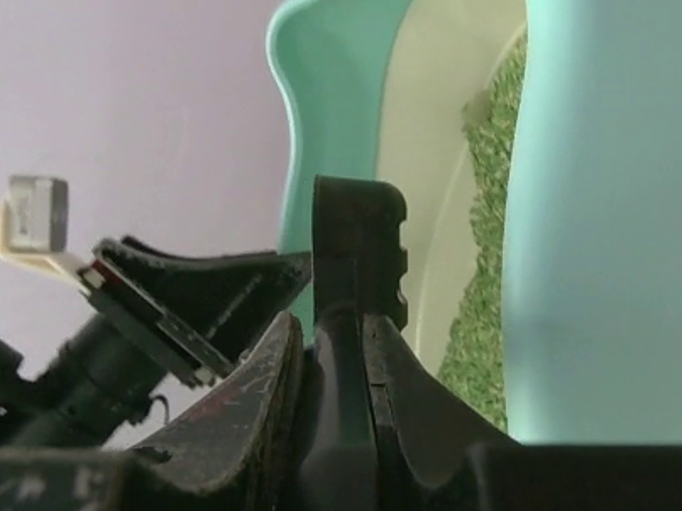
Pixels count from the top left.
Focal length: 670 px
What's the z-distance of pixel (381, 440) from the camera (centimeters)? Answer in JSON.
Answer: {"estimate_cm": 8}
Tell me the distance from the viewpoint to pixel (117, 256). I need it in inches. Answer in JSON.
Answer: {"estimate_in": 14}
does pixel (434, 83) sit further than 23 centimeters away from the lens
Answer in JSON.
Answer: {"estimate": true}
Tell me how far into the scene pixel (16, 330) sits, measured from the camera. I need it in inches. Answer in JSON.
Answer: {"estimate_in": 27}
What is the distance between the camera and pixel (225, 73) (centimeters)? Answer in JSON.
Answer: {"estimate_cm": 71}
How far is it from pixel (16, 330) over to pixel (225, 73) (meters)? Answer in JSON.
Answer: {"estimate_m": 0.34}
